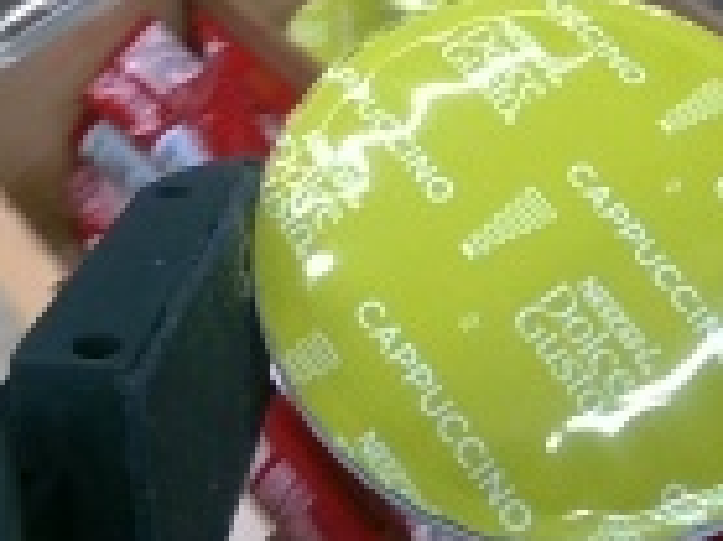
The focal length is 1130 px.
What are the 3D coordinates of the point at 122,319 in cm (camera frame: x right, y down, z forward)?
(-1.5, 0.3, 7.4)

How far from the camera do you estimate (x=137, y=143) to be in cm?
25.5

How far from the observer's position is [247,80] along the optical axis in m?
0.265

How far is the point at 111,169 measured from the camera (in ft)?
0.897

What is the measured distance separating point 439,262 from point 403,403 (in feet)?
0.037

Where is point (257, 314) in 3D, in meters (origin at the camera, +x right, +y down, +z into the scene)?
(-0.008, 0.003, 0.093)

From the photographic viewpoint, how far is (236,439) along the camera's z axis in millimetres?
88

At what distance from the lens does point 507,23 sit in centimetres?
9.8

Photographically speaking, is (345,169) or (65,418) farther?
(345,169)

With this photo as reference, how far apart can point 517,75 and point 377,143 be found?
0.53 inches

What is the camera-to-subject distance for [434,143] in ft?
0.302

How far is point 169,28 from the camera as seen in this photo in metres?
0.286

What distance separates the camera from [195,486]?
0.258 ft

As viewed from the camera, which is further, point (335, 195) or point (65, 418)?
point (335, 195)

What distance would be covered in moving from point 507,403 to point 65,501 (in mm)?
31

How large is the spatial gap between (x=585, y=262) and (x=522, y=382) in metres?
0.011

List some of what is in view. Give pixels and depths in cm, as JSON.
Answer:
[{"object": "green coffee capsule", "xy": [553, 267], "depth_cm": 8.6}]
